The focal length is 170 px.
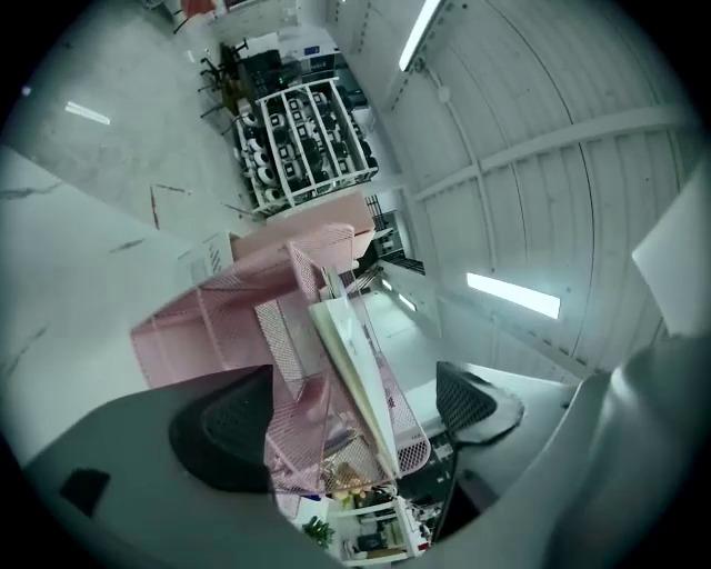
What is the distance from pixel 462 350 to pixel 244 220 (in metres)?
4.74

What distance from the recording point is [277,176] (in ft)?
7.78

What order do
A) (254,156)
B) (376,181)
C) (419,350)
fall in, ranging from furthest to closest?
(419,350), (376,181), (254,156)

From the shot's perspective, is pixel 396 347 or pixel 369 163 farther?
pixel 396 347

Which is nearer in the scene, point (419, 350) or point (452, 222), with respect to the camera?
point (452, 222)

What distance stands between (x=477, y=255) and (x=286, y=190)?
3011 millimetres

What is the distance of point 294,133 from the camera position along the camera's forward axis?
2022mm

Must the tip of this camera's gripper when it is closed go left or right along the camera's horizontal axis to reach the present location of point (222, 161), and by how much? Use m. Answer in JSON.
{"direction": "left", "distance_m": 1.767}

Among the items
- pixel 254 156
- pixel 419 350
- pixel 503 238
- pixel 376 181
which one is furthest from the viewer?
pixel 419 350

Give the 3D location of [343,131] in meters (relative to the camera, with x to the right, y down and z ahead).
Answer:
(-0.213, -2.635, 2.296)

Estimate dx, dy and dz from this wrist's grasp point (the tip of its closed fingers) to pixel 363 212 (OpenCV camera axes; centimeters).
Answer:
(0.2, -15.0, 10.5)

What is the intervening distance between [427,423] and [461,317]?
9.294 ft

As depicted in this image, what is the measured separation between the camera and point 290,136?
2120 millimetres

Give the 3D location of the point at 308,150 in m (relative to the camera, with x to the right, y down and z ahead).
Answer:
(-0.768, -2.151, 2.219)

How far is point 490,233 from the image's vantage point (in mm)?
1753

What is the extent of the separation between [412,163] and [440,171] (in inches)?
32.47

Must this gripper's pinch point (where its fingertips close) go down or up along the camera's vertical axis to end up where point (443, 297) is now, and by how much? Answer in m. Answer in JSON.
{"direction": "down", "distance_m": 0.209}

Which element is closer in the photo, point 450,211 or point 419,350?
point 450,211

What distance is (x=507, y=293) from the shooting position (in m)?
1.40

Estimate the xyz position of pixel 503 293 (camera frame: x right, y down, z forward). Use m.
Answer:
(1.566, 0.102, 1.444)

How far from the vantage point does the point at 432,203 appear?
9.061 ft

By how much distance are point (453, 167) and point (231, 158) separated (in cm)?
323.8

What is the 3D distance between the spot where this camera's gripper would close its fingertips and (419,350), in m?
4.23

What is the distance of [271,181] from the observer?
2.27m

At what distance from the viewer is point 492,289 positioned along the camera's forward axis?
159.0 cm

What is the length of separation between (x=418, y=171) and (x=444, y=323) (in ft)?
11.26

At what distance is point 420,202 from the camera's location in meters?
2.98
